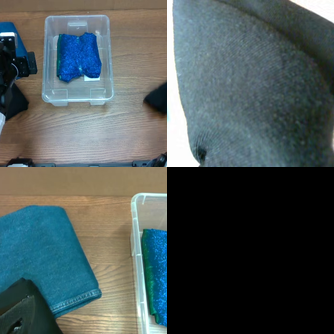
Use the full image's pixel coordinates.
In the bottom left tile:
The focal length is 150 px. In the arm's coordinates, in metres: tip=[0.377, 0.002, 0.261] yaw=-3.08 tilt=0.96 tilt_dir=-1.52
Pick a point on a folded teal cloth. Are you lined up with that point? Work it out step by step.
Folded teal cloth: at (31, 250)
Spot straight below the gripper: (102, 325)
Error right in the picture ~ -0.171 m
Error up in the picture ~ 0.154 m
Picture right, in the arm's axes = (cos(yaw), sin(yaw)) = (cos(-3.08), sin(-3.08)) = (-0.998, -0.062)
Picture up, in the arm's axes = (-sin(yaw), cos(yaw)) = (0.062, -0.998)
Move = error right * picture right + error up * picture up = -0.171 * (-0.998, -0.062) + 0.154 * (0.062, -0.998) = (0.180, -0.143) m
Target = tip + move = (0.377, 0.002) + (0.180, -0.143) = (0.557, -0.141) m
Distance to move = sqrt(0.180**2 + (-0.143)**2) = 0.230 m
Lined up (within 0.02 m)? 0.230 >= 0.02, so no
